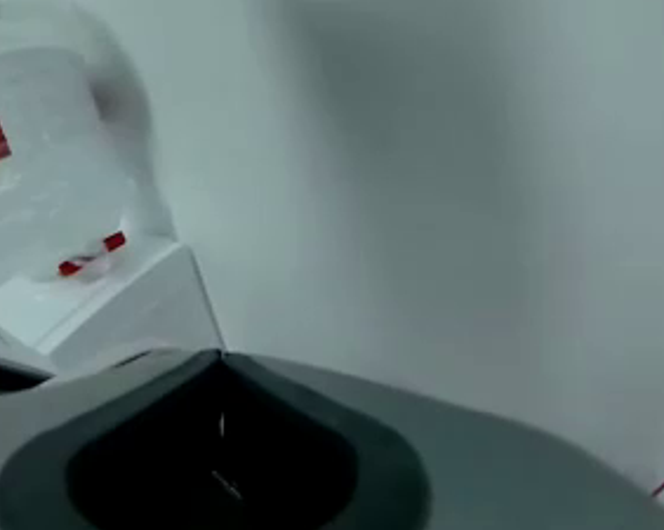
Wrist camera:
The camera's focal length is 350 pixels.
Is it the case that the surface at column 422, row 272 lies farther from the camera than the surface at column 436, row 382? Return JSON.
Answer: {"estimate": false}
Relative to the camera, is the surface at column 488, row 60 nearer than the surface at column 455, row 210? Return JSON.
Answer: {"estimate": true}
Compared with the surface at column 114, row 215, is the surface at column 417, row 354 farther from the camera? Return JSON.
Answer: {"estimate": true}
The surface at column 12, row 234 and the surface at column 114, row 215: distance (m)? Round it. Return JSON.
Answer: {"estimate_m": 0.14}
